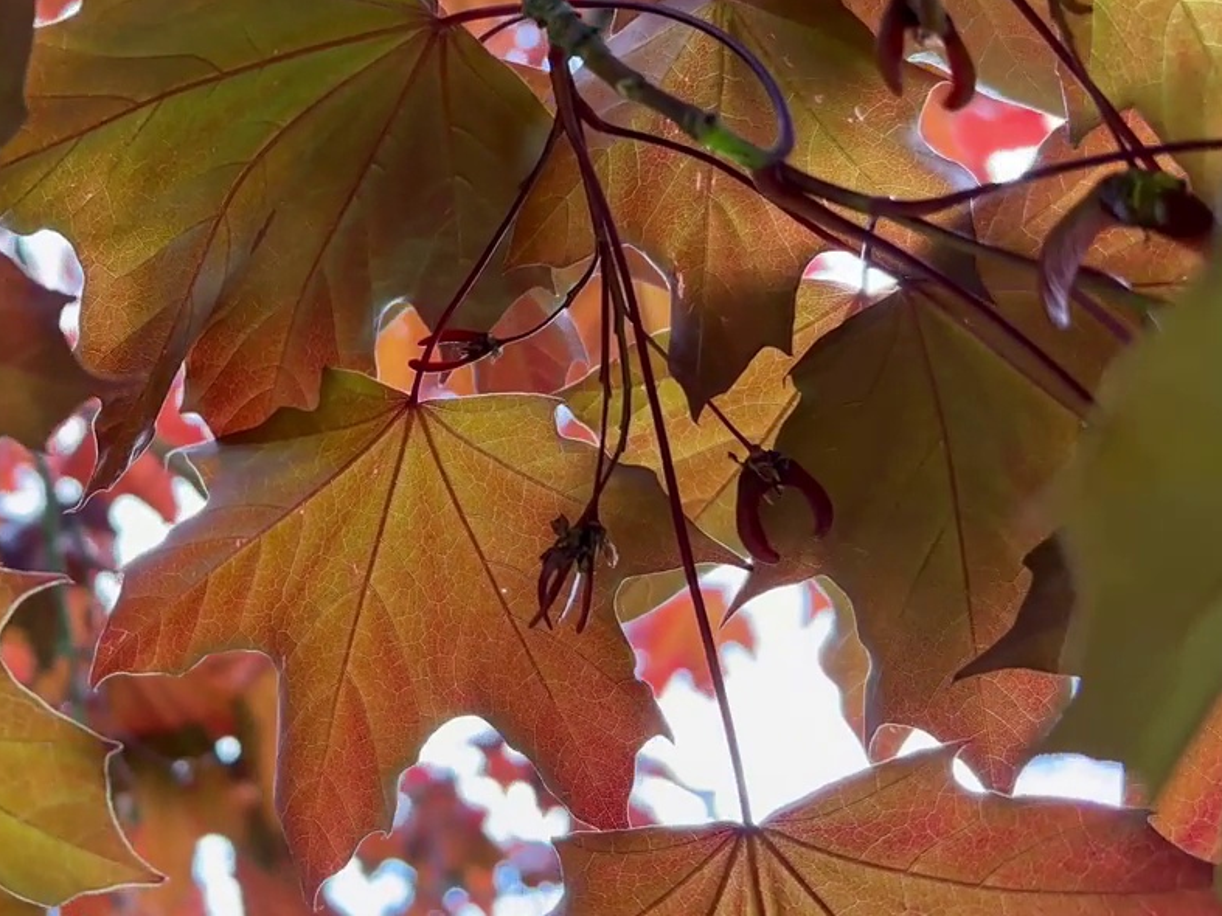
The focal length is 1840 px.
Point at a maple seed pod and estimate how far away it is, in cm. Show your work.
Pixel: (1117, 213)
Opposite edges: (1039, 272), (1188, 187)
Size in the image = √((1188 − 1039)² + (272 − 187)²) = 172 px
Physical size ≈ 2.3 cm
Depth = focal length × physical size / size in the image = 1840 × 2.3 / 172 = 24.6 cm
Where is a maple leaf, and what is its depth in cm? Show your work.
Pixel: (890, 857)
Opposite edges: (562, 863), (1201, 863)
Size in the image = 1201 − 562 = 639 px
Physical size ≈ 10.7 cm
Depth = focal length × physical size / size in the image = 1840 × 10.7 / 639 = 30.8 cm
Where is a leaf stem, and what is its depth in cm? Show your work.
Pixel: (659, 421)
Opposite edges: (562, 58), (753, 822)
Size in the image = √((753 − 562)² + (822 − 58)²) = 788 px
Physical size ≈ 13.3 cm
Depth = focal length × physical size / size in the image = 1840 × 13.3 / 788 = 31.1 cm
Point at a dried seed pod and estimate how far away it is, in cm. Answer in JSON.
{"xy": [927, 31], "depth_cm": 25.4}
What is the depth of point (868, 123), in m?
0.330
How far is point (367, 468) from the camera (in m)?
0.357
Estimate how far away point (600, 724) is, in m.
0.344
